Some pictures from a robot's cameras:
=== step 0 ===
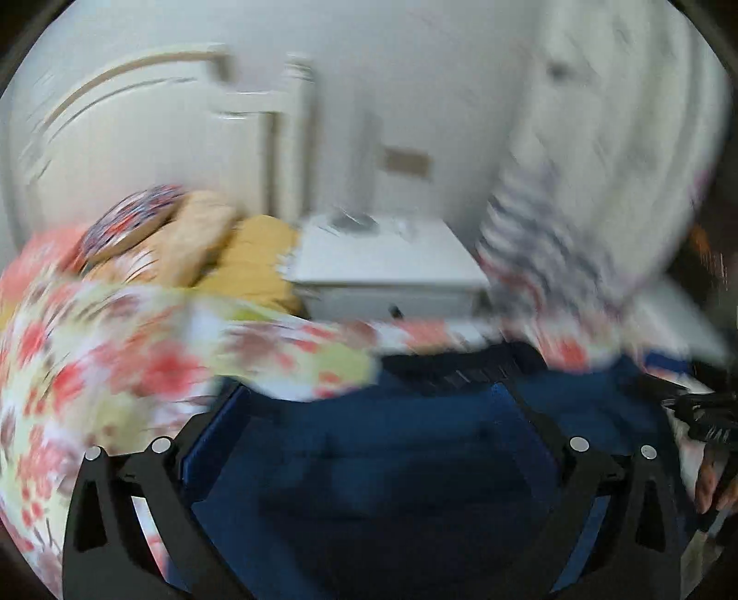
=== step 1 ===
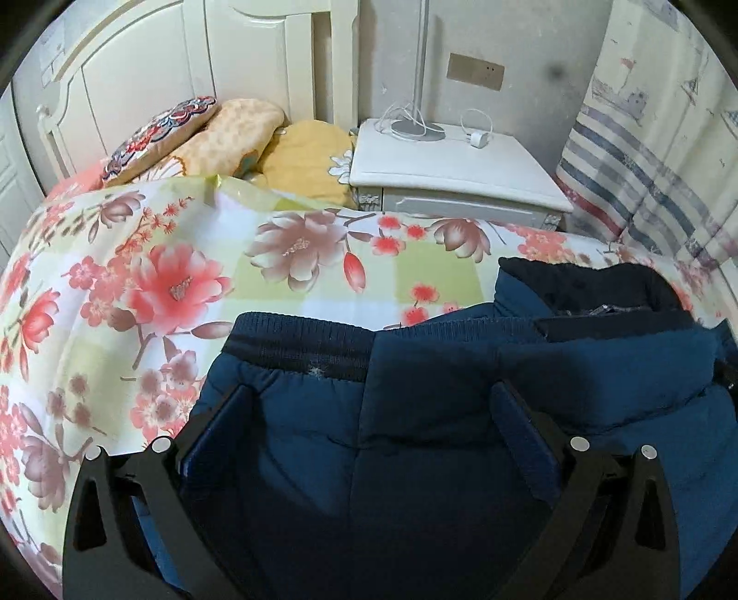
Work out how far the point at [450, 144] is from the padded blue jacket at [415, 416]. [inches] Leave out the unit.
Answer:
29
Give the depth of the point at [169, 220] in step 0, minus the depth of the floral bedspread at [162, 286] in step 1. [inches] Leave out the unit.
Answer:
19
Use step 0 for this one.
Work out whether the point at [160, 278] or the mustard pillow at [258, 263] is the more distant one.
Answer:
mustard pillow at [258, 263]
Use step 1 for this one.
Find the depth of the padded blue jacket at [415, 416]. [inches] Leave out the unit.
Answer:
4
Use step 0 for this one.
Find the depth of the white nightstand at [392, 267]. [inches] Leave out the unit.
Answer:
30
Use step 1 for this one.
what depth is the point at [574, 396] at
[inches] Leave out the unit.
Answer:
4
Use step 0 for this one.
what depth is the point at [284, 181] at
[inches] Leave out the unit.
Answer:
33
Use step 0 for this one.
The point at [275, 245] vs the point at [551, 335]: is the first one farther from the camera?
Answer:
yes
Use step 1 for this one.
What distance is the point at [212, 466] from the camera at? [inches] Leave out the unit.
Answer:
3
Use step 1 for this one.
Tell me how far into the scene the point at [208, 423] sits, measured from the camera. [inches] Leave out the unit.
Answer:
3
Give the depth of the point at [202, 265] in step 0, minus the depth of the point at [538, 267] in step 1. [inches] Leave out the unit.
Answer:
19
